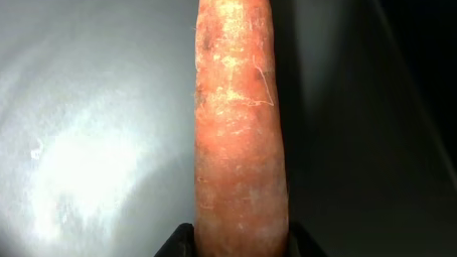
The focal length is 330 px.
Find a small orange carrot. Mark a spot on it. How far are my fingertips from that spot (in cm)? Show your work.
Where the fingertips would meet: at (231, 240), depth ≈ 9.5 cm
Small orange carrot: at (241, 114), depth ≈ 7.9 cm
Ahead = object depth - fingertip depth = 7.9 - 9.5 = -1.6 cm
Right of the fingertips ≈ 0.2 cm
Down from the fingertips ≈ -3.6 cm
Distance = sqrt(ahead^2 + right^2 + down^2) = sqrt((-1.6)^2 + 0.2^2 + (-3.6)^2) = 3.9 cm
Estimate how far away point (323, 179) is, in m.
0.11
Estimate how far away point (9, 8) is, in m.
0.10
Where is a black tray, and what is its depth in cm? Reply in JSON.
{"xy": [61, 145], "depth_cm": 10.9}
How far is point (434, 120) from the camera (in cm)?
10.9
